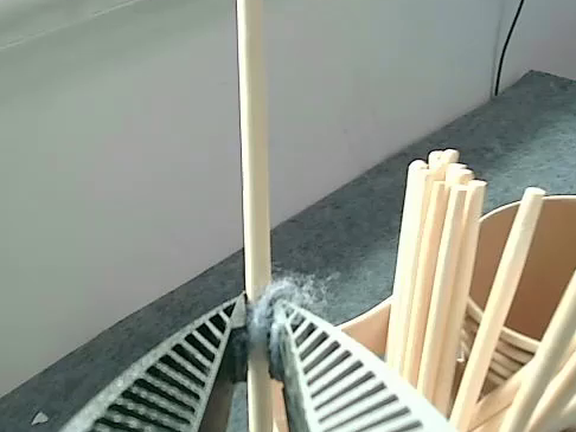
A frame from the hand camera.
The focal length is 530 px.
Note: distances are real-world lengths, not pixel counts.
The distance separating the spot at (570, 23) and the spot at (442, 20) is roughly 0.237 meters.
Of the spot at (442, 20) and the spot at (570, 23), the camera is farther from the spot at (570, 23).
The distance from the camera to the spot at (152, 169) comes out to 0.419 meters.
